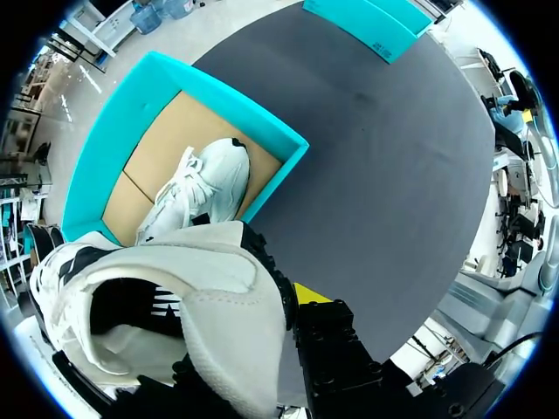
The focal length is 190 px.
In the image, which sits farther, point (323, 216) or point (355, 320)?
point (355, 320)

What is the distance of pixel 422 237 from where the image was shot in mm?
351

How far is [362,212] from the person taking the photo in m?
0.33

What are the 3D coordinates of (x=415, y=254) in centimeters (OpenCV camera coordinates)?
(33.8, 9.9, 35.5)

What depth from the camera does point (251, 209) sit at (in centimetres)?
18.2

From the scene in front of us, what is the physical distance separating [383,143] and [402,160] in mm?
60

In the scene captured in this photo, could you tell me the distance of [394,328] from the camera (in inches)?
15.03

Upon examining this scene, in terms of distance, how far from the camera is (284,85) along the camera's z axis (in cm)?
29.6

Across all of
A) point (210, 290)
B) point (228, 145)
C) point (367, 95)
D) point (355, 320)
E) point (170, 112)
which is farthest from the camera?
point (355, 320)

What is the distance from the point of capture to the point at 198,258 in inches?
2.94

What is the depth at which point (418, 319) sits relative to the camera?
38.9 cm

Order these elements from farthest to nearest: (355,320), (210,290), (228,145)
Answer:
1. (355,320)
2. (228,145)
3. (210,290)

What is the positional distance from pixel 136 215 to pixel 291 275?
0.34 m

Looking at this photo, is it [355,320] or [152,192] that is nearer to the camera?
[152,192]

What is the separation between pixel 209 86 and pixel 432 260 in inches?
24.26

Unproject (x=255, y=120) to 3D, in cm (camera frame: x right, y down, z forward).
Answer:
(-2.7, -11.1, 20.0)

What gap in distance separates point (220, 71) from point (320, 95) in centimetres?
21.4

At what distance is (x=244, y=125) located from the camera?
253 mm

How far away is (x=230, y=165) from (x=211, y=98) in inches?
4.30

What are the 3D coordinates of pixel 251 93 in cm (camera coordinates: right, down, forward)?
(-5.1, -22.9, 29.5)

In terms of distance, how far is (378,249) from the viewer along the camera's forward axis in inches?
13.55

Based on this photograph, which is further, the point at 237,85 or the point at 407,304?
the point at 407,304

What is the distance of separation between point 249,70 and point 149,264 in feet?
1.27
